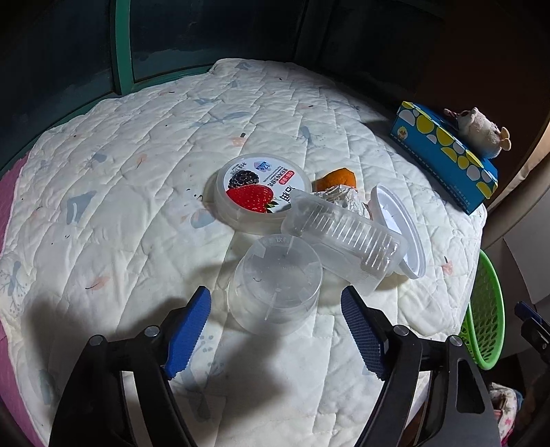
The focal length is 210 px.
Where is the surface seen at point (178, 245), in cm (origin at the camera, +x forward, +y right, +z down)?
(15.9, -7.7, 0.9)

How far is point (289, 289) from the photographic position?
106mm

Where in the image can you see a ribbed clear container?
(344, 237)

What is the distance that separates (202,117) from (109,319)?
29.3cm

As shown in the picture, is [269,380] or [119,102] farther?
[119,102]

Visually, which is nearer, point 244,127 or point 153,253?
point 153,253

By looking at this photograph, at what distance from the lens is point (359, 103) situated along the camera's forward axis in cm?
42.5

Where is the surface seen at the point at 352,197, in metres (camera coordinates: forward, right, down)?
(0.143, 0.056, -0.026)

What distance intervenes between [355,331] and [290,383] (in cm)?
6.5

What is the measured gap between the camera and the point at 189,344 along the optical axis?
77mm

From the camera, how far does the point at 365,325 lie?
0.256 ft

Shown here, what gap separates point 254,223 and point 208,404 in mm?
142

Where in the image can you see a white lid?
[398, 230]

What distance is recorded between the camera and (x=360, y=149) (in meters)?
0.285

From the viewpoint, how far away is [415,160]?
30.6 centimetres

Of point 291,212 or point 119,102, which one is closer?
point 291,212

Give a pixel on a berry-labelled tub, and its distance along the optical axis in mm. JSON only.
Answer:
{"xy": [263, 191], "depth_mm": 181}

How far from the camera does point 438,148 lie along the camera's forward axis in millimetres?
254

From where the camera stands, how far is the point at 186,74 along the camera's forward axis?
410 mm

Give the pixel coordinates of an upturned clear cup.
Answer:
(275, 282)

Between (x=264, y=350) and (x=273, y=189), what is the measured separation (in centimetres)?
13.0
